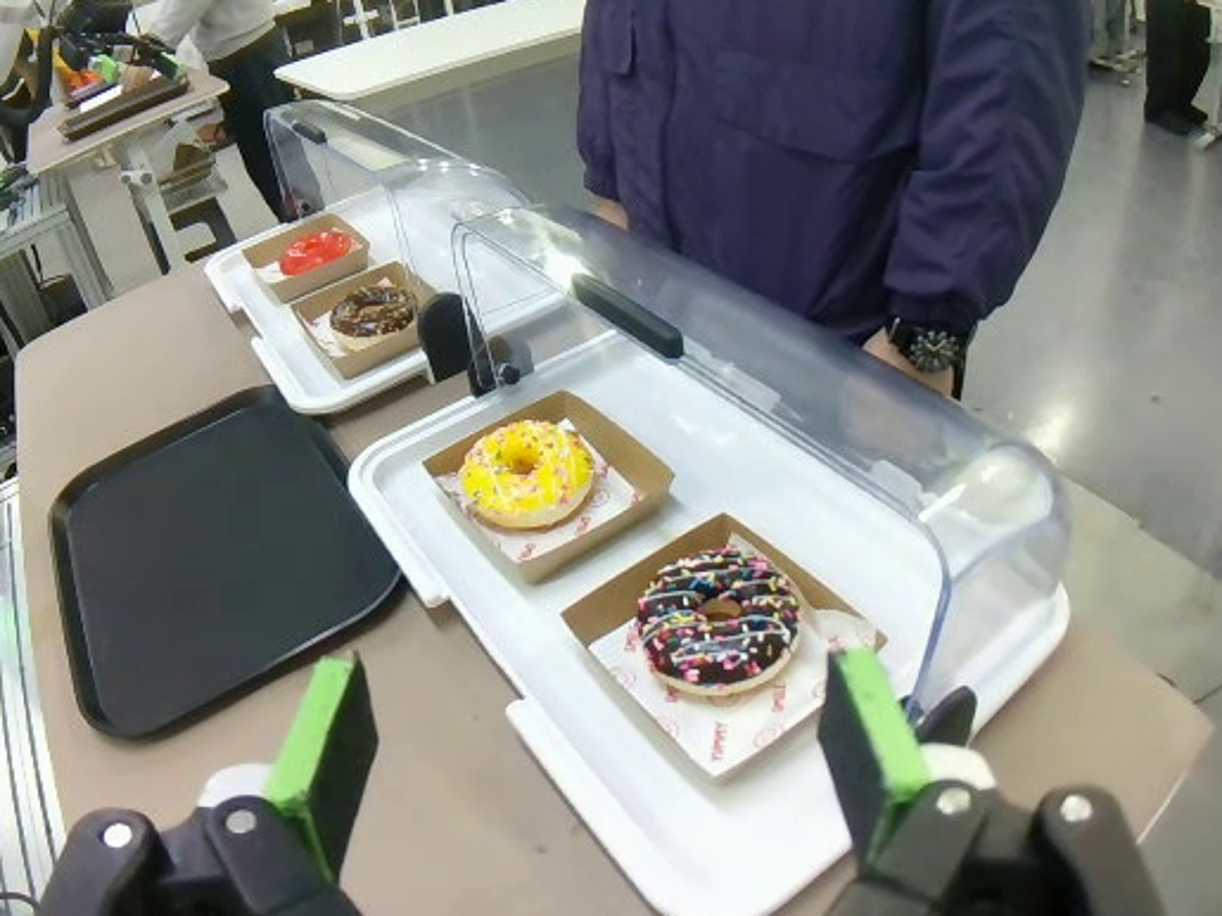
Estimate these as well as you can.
* **object width the donut @ (717, 615):** 9 cm
* **the white tray @ (717, 853)-the donut @ (717, 615) closer to camera:** The white tray
